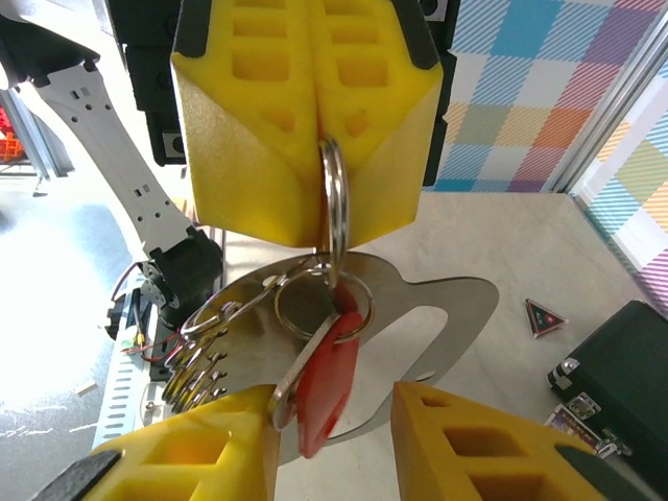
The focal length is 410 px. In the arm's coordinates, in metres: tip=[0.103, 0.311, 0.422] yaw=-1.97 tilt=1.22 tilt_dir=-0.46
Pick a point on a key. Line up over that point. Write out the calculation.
Key: pixel (293, 387)
Going straight down, the gripper lands: below the picture
Offset right in the picture ≈ -0.011 m
Offset up in the picture ≈ 0.000 m
Picture right, in the arm's axes = (cos(yaw), sin(yaw)) = (cos(-1.97), sin(-1.97)) = (-0.389, -0.921)
Picture up, in the arm's axes = (-sin(yaw), cos(yaw)) = (0.921, -0.389)
Move = offset right · picture right + offset up · picture up = -0.011 · (-0.389, -0.921) + 0.000 · (0.921, -0.389) = (0.004, 0.010) m
Goal = tip + move = (0.103, 0.311) + (0.004, 0.010) = (0.107, 0.321) m
Length of the move = √(0.004² + 0.010²) = 0.011 m
Lined up to begin with (within 0.02 m)? 0.011 < 0.02, so yes
